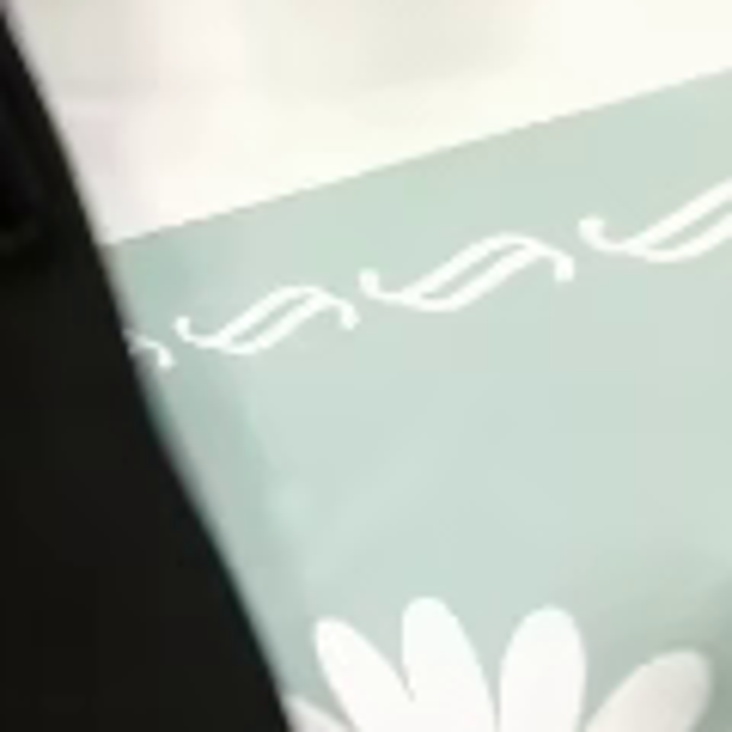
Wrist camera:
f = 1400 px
What's the straight distance from the point at [179, 234] over to the point at [545, 606] in centimetres?
Answer:
9 centimetres
What's the straight distance from the point at [247, 15] over to the point at [466, 484] in centimetres?
Answer:
8 centimetres
What's the straight distance from the point at [210, 308] over to the point at [436, 137] in centimetres?
Answer:
5 centimetres
What's the camera depth reading for the point at [466, 484] in centimetres?
Answer:
24 centimetres
Say the depth of the point at [210, 308]. (Unit: centimetres)
Answer:
25 centimetres
The point at [545, 606] is how far from the camera in centimetres?
Answer:
25 centimetres
What's the range from the camera to the point at [247, 295] in centimetres?
Answer:
24 centimetres
